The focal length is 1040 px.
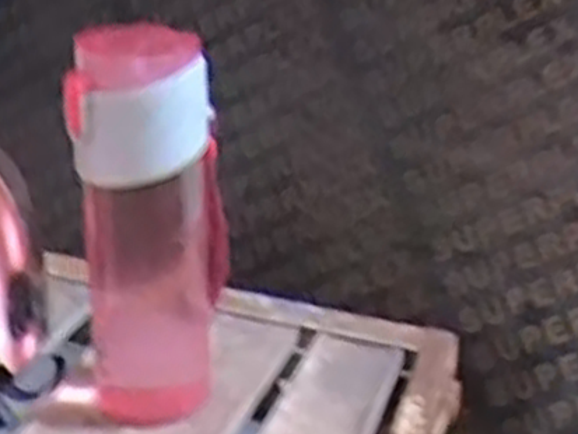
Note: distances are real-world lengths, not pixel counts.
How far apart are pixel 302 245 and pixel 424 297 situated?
17.7 centimetres

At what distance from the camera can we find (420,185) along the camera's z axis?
1.337m

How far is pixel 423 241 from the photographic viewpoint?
1314mm

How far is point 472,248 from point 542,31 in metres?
0.277

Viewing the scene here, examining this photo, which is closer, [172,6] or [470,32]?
[470,32]

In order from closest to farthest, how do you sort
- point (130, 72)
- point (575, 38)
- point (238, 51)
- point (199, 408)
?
point (130, 72), point (199, 408), point (575, 38), point (238, 51)

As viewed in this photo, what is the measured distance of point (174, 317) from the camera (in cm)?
60.9

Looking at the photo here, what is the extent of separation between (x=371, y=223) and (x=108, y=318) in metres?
0.776

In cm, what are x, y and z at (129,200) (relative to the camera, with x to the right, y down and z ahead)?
(-8.8, -0.9, 57.2)

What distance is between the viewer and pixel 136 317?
606mm

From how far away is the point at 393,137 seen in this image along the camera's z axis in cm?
137.1

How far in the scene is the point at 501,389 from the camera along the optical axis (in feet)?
4.210

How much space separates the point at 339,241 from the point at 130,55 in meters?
0.836

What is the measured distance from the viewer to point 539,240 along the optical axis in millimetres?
1284

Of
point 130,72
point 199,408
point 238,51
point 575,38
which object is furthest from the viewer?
point 238,51

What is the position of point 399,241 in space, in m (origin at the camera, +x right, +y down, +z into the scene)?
(0.140, 0.031, 1.326)

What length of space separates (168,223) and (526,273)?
79.1 centimetres

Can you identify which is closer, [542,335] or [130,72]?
[130,72]

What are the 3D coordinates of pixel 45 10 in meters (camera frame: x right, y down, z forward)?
(-0.381, -0.323, 1.620)

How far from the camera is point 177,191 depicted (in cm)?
56.3

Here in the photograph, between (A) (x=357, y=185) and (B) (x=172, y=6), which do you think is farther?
(B) (x=172, y=6)

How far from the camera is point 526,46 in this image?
127.9 centimetres

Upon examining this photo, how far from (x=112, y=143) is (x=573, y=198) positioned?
0.865 meters
